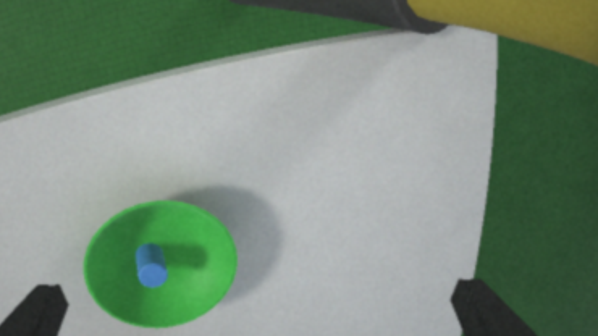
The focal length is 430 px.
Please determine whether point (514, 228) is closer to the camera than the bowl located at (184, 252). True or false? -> false
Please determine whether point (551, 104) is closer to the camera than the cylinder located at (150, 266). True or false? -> false
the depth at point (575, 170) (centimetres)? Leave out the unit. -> 175.9
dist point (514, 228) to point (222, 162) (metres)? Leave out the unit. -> 1.677
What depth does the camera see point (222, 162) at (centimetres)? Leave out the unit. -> 37.3
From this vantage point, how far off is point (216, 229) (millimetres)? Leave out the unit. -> 370
